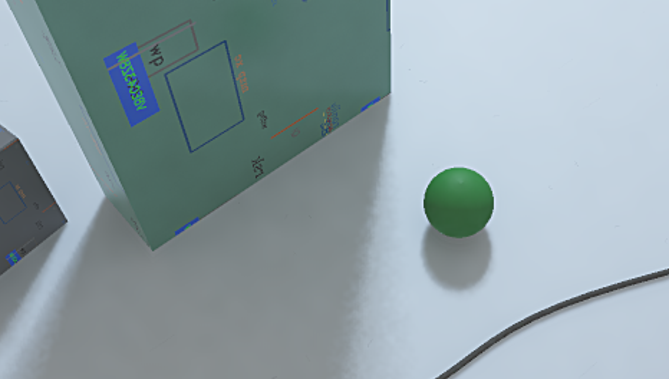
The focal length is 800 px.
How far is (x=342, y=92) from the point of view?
20.58 inches

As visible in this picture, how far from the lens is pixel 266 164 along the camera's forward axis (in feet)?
1.70

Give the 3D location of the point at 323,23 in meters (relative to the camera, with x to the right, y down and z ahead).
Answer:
(-0.006, -0.097, 0.466)

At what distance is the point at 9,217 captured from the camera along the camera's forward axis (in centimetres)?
47.7

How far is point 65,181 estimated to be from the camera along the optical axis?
1.757ft

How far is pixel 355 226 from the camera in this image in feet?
1.64

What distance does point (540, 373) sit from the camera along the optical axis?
17.16 inches

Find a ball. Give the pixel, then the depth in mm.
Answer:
(458,203), 458 mm

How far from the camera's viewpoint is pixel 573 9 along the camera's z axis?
603mm

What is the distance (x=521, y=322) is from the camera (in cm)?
45.1
